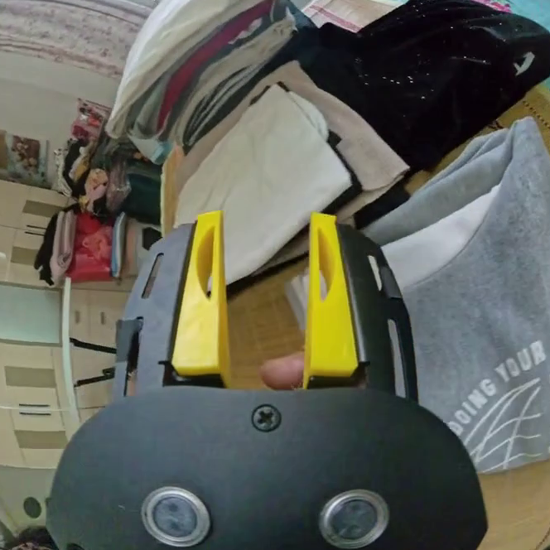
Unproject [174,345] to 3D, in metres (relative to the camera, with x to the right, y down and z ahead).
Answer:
(-0.031, 0.023, 0.067)

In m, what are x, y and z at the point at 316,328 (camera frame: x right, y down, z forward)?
(0.013, 0.017, 0.072)

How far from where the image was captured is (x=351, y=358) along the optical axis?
6.6 cm

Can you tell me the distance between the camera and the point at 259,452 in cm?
4.3

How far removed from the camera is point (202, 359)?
0.065 metres

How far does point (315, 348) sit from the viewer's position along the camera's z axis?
68 mm

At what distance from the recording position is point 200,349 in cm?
6.7

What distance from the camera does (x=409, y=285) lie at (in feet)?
0.605

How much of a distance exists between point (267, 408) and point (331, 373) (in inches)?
0.89

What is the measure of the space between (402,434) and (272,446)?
31 mm

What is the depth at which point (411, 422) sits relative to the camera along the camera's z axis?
4.7cm

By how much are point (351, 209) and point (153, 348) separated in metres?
0.224

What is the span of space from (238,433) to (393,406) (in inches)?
1.48

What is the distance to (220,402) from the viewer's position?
0.051 m

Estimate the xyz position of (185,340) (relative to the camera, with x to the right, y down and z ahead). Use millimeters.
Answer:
(-28, 21, 68)

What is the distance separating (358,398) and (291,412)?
1.7cm

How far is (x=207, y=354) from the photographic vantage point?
0.066 m
